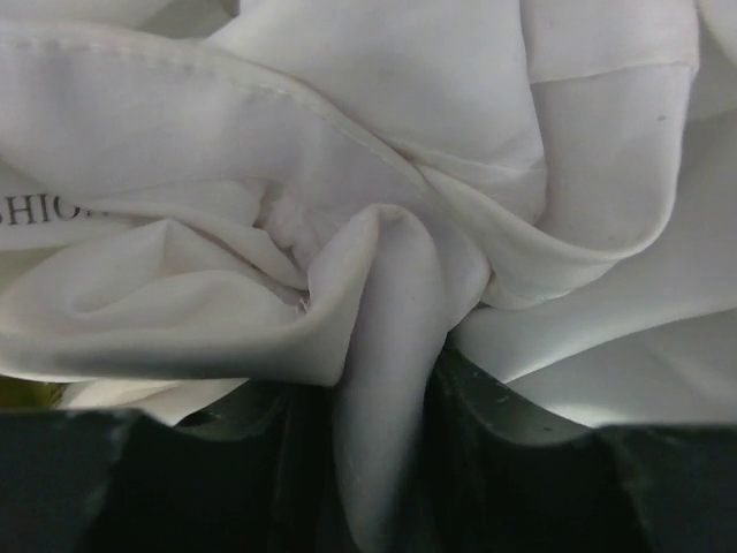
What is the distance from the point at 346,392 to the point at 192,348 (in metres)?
0.036

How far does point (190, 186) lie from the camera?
11.8 cm

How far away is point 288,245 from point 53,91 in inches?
2.52

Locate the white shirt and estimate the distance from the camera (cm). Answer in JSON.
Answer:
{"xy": [380, 265], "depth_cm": 10.7}

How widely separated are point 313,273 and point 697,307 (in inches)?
4.79

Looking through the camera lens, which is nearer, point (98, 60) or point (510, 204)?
point (98, 60)

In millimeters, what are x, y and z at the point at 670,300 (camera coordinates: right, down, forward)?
(95, 7, 142)

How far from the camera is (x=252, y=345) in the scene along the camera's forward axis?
91mm

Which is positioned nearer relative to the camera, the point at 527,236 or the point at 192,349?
the point at 192,349

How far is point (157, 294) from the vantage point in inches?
4.35

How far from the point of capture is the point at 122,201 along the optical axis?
11.4 centimetres

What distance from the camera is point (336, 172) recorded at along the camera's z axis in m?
0.119

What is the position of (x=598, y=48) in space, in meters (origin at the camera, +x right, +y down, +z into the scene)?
(0.060, -0.061, 0.120)

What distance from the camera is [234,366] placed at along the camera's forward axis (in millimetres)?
91

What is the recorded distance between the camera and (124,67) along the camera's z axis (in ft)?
0.339

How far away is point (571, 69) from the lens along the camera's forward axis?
0.401 feet

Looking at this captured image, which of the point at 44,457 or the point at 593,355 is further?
the point at 593,355

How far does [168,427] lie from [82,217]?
9.6 centimetres
